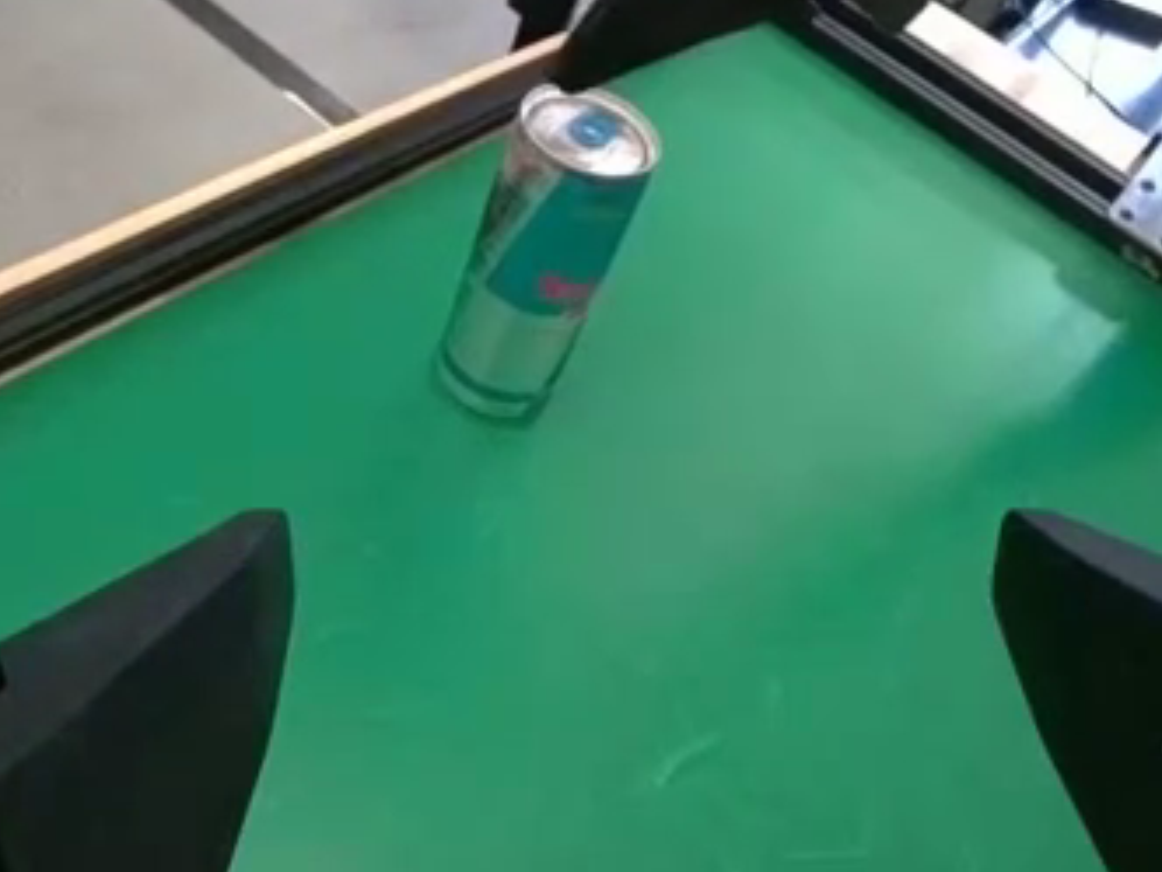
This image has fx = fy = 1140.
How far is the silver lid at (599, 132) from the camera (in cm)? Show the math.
True span ≈ 5.2 cm
Edges: (518, 119), (656, 142)
Span in pixels = sqrt((656 - 518)^2 + (142 - 119)^2) = 140 px
Depth = focal length * true span / span in pixels = 1140 * 5.2 / 140 = 42.3 cm
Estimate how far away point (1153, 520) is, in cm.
56.1
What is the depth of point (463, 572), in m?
0.425
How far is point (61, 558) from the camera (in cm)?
38.2
